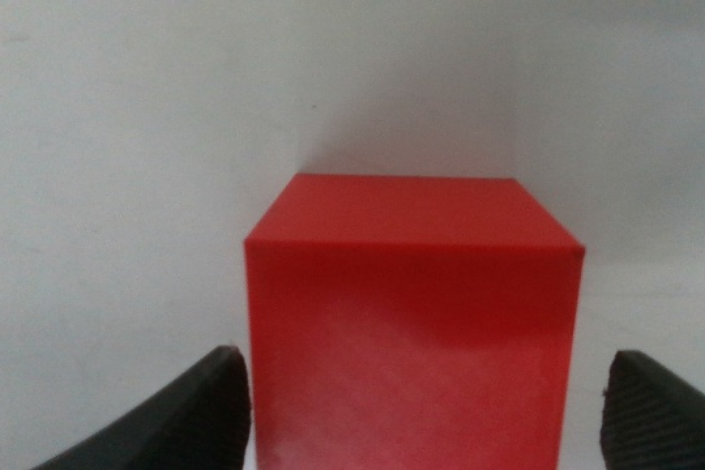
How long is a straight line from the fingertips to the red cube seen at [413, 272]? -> 3.9 cm
